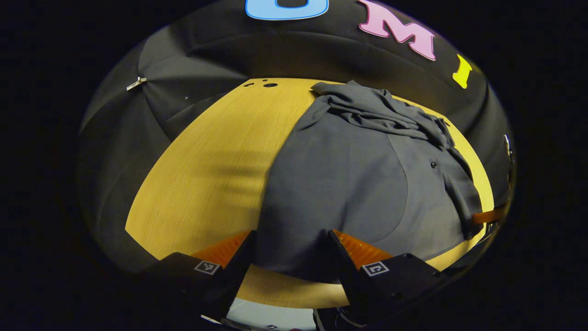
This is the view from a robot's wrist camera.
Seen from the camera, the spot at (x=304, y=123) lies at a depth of 0.267 meters.
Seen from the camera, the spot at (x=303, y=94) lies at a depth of 0.388 meters.
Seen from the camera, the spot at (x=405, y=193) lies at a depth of 0.165 meters.
